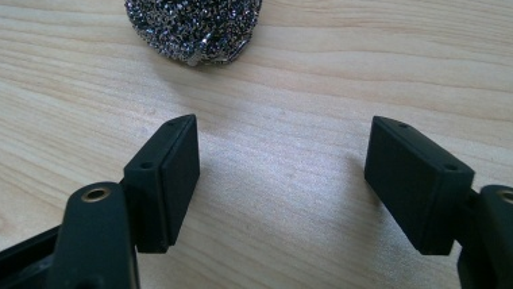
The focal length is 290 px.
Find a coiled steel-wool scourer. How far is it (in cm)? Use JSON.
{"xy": [192, 2], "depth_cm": 10.0}
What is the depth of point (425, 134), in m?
0.118
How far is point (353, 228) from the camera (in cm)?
10.0
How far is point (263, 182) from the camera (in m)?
0.107
